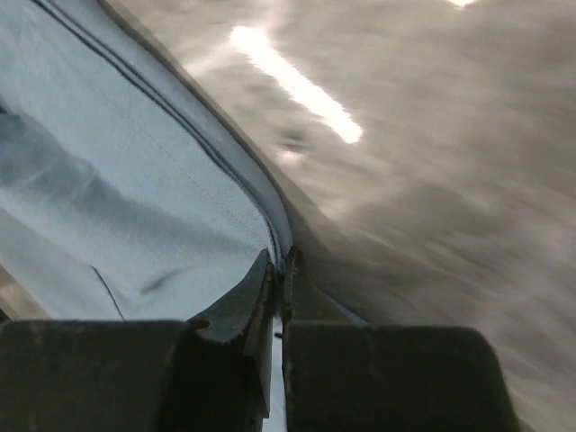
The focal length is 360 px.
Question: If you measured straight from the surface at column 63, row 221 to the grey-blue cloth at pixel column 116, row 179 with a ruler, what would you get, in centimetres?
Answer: 5.1 centimetres.

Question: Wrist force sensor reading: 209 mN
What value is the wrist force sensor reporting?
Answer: The wrist force sensor is reporting 209 mN.

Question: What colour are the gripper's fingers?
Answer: The gripper's fingers are black.

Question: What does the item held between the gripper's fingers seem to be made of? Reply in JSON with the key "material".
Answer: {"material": "fabric"}

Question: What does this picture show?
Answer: A dark gripper is pinching the edge of a piece of fabric above a smooth, shiny surface.

